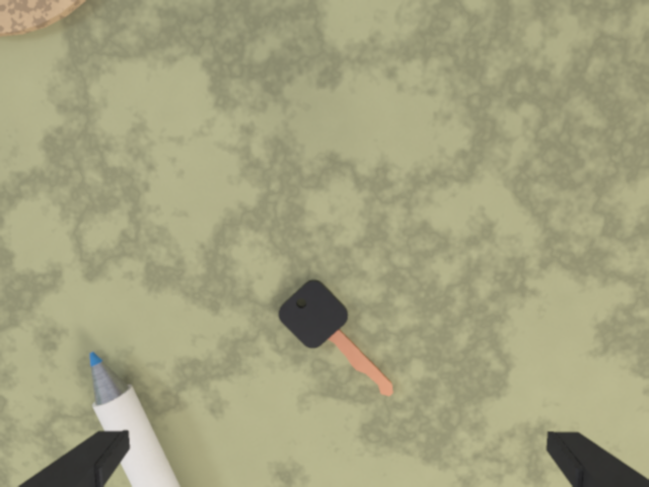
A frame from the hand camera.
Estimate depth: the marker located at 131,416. around 19.8 cm
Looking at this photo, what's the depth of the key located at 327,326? around 19.9 cm
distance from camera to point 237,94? around 18.8 cm
